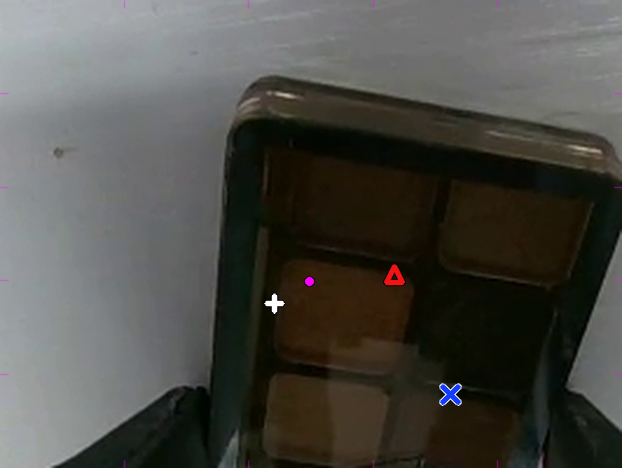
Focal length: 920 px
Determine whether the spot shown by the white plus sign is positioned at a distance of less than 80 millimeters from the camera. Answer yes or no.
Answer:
no
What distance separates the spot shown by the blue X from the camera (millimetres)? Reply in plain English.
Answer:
Looks like 136 millimeters.
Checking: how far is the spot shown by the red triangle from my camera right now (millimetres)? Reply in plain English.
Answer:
Around 127 millimeters.
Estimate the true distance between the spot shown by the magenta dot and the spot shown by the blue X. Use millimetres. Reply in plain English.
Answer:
Somewhere around 28 millimeters.
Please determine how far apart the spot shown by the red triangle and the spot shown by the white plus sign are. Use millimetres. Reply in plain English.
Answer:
Around 18 millimeters.
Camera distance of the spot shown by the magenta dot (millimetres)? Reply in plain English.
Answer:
130 millimeters.
